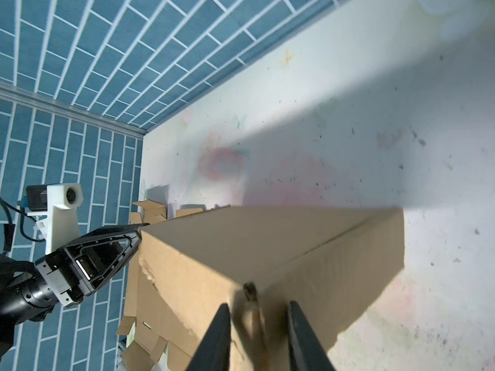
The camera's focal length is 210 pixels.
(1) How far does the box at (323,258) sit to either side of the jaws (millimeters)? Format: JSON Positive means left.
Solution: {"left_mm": -38}
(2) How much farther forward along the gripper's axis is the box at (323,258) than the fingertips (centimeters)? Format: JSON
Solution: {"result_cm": 2.4}
